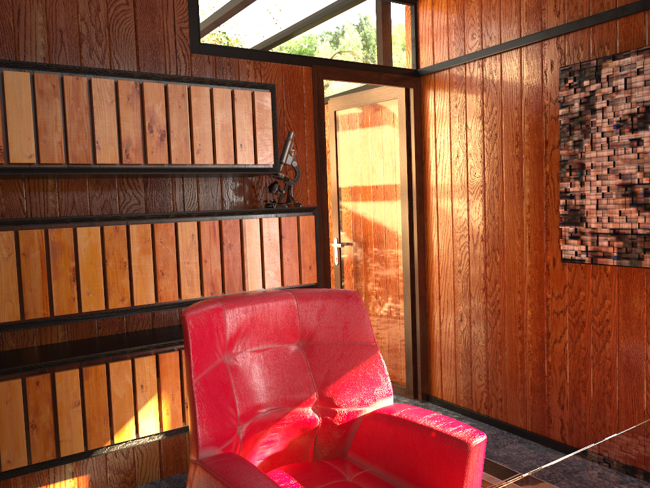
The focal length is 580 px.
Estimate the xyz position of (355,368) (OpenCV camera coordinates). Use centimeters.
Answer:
(9, 36, 170)

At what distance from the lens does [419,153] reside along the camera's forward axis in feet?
11.2

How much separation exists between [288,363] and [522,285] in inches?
63.3

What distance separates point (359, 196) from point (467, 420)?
4.92ft

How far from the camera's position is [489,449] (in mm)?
2820

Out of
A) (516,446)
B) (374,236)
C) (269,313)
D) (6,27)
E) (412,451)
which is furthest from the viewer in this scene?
(374,236)

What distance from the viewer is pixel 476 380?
10.5 ft

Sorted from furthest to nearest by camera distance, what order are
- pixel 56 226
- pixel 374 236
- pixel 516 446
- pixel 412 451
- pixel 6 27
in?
pixel 374 236 → pixel 516 446 → pixel 6 27 → pixel 56 226 → pixel 412 451

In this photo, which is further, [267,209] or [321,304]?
[267,209]

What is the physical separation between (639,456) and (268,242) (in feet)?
5.35

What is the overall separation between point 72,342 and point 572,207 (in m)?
2.21

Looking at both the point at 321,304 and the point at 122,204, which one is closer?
the point at 321,304

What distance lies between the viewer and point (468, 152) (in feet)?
10.3

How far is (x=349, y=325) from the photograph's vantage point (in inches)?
67.7

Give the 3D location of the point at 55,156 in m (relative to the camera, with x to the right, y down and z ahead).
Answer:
(-0.95, -0.31, 2.04)

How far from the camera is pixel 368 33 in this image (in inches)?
126

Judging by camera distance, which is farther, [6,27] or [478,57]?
[478,57]

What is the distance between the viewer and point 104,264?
2.18 m

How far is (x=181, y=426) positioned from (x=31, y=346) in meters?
0.68

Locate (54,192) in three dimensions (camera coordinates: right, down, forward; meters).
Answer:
(-1.09, -0.21, 2.34)

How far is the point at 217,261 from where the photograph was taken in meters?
2.40

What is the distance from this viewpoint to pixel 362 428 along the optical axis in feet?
5.40

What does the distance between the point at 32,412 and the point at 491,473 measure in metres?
1.89
